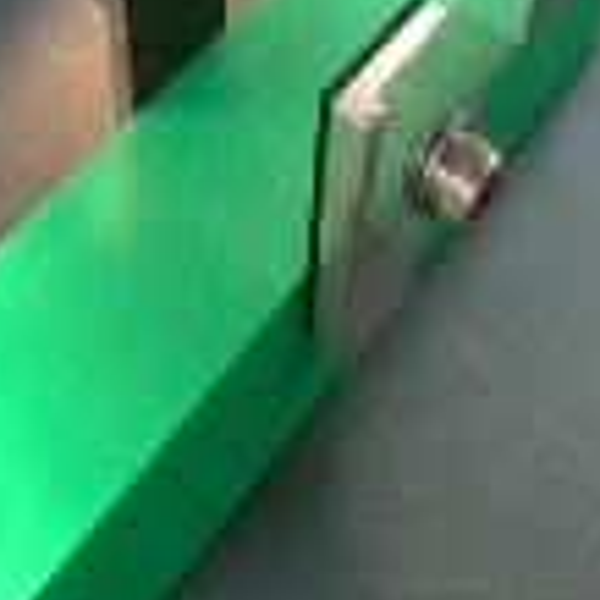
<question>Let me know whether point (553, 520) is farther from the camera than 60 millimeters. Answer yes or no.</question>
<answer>yes</answer>
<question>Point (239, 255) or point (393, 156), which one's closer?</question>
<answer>point (393, 156)</answer>
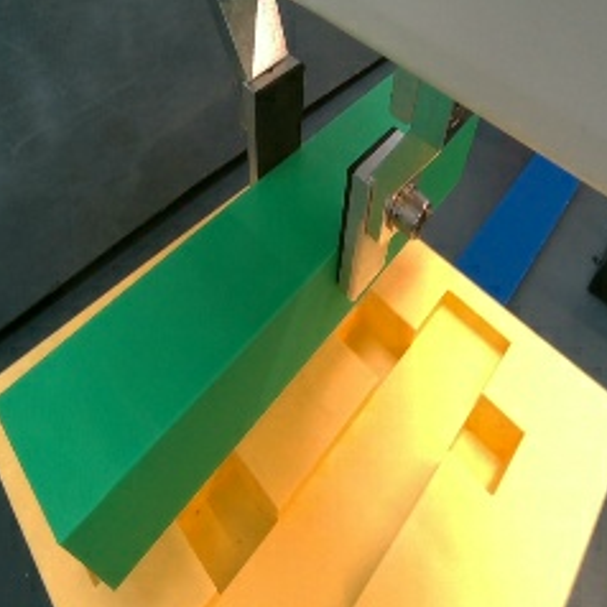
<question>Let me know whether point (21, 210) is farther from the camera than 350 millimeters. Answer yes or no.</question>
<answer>no</answer>
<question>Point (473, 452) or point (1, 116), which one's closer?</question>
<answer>point (473, 452)</answer>
